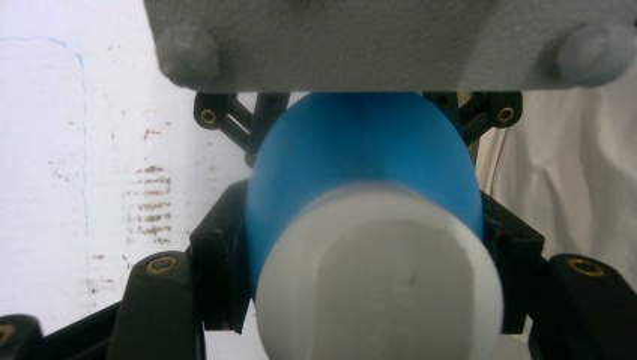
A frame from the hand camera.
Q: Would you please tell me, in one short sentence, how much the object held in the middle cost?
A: I'm sorry, but the photo doesn't show what it cost.
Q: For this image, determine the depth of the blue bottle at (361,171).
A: 67 mm
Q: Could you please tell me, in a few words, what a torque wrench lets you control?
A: How tightly a fastener is turned
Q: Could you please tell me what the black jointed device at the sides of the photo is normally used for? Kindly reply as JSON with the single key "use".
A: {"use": "gripping and holding objects"}
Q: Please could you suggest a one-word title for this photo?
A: Grasp
